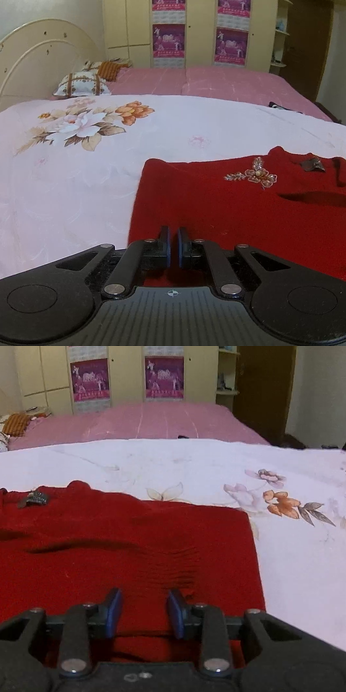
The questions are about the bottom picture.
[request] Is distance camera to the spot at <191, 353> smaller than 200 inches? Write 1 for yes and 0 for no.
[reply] 1
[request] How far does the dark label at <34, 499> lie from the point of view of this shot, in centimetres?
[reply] Maybe 25.1 centimetres.
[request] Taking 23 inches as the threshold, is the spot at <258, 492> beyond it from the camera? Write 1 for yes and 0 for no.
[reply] 0
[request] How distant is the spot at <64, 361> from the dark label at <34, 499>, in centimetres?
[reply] ~243.8 centimetres
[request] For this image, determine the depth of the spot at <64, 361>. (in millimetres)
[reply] Its depth is about 1888 millimetres.
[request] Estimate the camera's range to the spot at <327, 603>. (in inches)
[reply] Somewhere near 6.5 inches.
